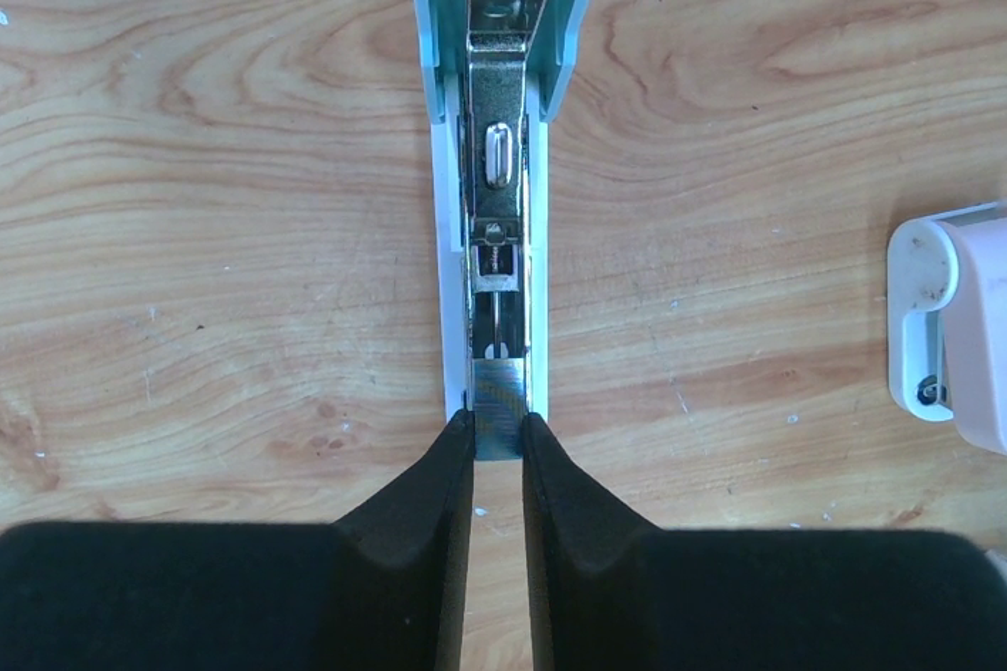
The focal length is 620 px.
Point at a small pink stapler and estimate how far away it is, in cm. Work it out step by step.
Location: (980, 351)
Endpoints: (966, 209), (990, 449)
Size in pixels = √((990 - 966)² + (449 - 209)²) = 241 px
Real size ≈ 6.4 cm
Depth = focal length · real size / size in pixels = 620 · 6.4 / 241 = 16.5 cm
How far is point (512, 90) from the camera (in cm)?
12.3
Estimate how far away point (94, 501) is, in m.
0.189
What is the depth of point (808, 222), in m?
0.177
